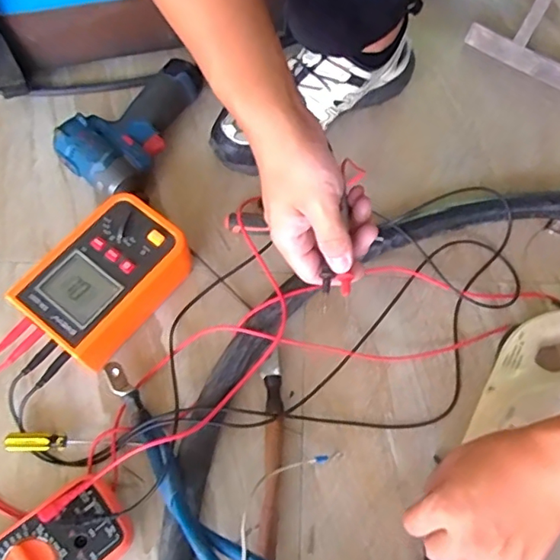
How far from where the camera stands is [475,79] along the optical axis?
2.348 ft

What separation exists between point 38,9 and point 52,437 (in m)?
0.467

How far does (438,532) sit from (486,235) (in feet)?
1.143

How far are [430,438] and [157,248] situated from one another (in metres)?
0.327

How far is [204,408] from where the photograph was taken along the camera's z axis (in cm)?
50.0

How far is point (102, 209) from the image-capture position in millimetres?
549

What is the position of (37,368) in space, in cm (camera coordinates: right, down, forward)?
(-23.2, 8.5, 51.0)

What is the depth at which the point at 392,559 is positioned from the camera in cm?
47.8

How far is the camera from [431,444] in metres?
0.520

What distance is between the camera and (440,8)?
2.478 feet

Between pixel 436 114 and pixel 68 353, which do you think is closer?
pixel 68 353

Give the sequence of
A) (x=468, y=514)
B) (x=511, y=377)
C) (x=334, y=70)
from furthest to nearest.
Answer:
(x=334, y=70) > (x=511, y=377) > (x=468, y=514)

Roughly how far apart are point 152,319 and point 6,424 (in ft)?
0.559

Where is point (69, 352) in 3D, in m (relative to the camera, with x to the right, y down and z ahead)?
(-0.195, 0.067, 0.496)

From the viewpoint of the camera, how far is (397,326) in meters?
0.569

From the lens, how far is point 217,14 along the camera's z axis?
1.139ft

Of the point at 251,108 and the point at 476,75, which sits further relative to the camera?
the point at 476,75

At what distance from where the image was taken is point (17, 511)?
0.487 metres

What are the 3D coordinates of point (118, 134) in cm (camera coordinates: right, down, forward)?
(-18.3, -16.5, 60.9)

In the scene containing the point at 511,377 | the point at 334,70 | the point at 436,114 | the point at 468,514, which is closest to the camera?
the point at 468,514

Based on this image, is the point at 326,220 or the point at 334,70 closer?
the point at 326,220

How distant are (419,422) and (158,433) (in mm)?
253

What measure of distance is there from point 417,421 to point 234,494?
0.191 metres
